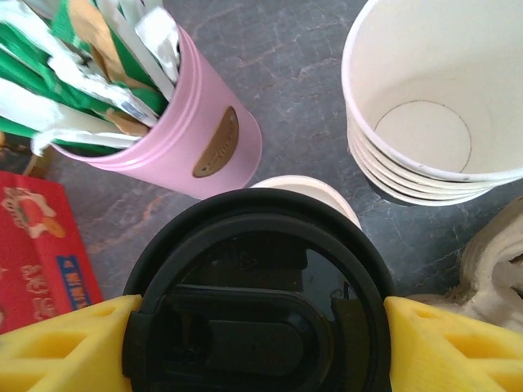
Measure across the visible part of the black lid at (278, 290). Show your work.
True size: about 7.6 cm
Opposite edges: (125, 291), (386, 290)
Size in pixels = sqrt((386 - 125)^2 + (291 - 290)^2) = 261 px
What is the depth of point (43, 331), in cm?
7.0
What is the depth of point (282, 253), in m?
0.090
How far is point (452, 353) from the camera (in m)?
0.062
